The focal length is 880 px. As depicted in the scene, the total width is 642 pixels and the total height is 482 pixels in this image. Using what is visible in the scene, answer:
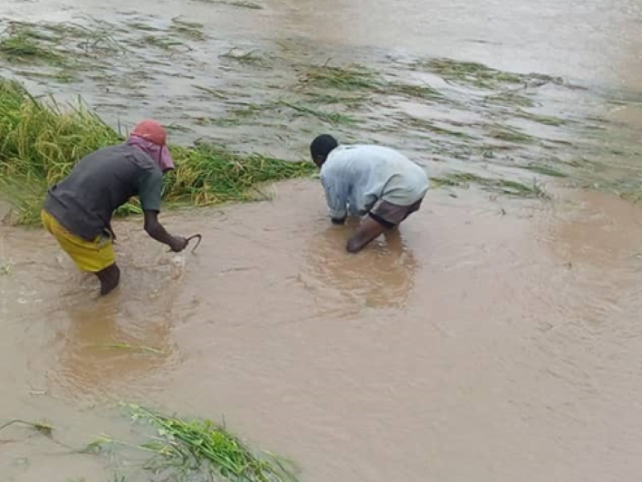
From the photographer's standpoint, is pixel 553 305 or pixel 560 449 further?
pixel 553 305

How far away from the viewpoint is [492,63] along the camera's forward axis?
32.1 feet

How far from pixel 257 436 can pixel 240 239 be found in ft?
6.56

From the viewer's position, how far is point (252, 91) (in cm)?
836

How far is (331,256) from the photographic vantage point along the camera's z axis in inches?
225

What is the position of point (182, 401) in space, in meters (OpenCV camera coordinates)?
(-0.67, 0.78, 4.22)

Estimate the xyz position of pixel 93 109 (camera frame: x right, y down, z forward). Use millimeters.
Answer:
(-1995, -1157, 7606)

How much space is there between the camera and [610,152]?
754cm

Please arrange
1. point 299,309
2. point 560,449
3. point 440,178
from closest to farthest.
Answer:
point 560,449 → point 299,309 → point 440,178

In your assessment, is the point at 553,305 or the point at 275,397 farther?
the point at 553,305

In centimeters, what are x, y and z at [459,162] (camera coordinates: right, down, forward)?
(113, -64, 718)

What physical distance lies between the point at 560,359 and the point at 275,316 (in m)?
1.60

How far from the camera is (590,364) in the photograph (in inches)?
190

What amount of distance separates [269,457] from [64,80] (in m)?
5.44

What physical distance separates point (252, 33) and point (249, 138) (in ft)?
11.1

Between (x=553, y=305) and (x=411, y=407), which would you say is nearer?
(x=411, y=407)

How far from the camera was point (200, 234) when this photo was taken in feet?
19.0

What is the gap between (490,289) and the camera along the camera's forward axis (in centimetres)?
549

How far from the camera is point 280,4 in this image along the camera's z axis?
1194 centimetres

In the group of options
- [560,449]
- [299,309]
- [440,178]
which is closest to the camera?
[560,449]

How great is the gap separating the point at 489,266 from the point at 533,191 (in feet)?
4.09

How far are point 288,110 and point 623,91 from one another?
3604mm

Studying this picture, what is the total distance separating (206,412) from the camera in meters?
4.16
